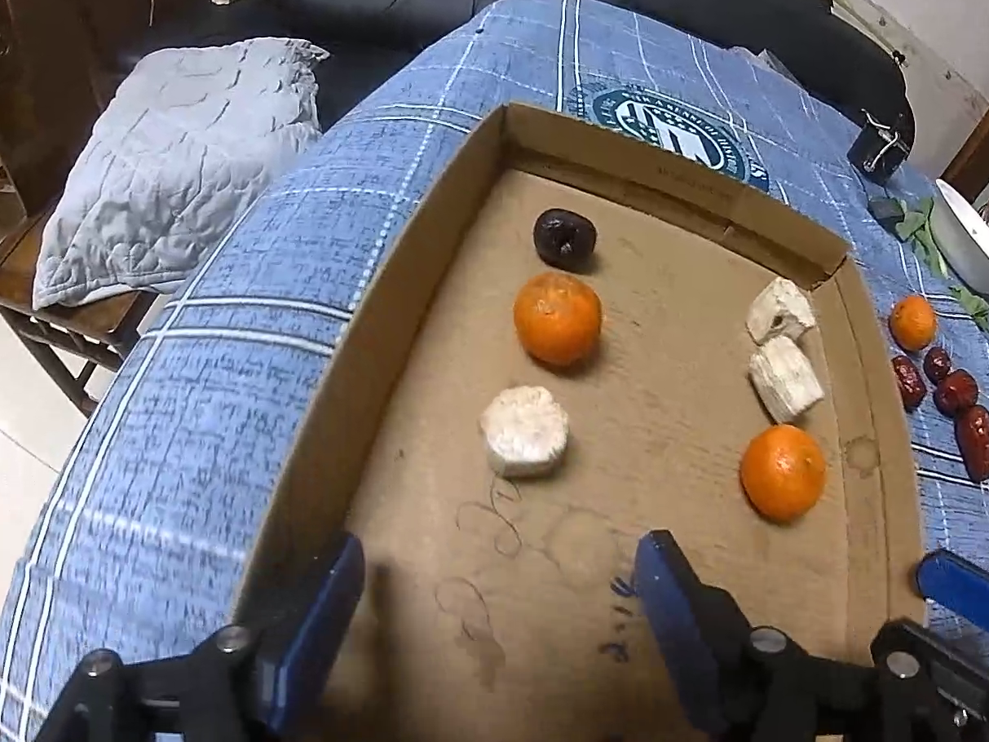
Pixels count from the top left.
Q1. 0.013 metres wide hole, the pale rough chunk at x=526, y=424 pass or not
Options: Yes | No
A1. No

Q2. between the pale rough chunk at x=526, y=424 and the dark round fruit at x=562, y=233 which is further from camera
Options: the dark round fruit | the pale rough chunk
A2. the dark round fruit

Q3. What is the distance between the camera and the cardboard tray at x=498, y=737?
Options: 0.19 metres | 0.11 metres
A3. 0.11 metres

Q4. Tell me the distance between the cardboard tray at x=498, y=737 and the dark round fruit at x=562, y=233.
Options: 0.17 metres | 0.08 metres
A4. 0.17 metres

